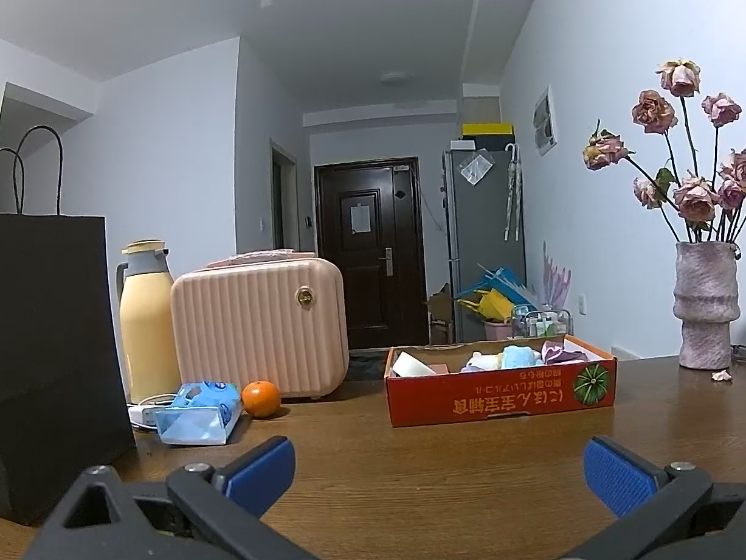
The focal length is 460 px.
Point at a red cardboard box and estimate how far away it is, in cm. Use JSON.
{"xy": [458, 395], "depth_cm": 60.7}
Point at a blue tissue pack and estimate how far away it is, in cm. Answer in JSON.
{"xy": [201, 414], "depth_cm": 54.3}
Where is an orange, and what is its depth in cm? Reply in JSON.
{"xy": [262, 398], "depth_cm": 65.8}
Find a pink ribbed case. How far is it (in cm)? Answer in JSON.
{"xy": [262, 315], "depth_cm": 71.4}
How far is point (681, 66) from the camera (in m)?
0.58
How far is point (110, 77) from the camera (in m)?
2.51
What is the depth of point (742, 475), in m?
0.37
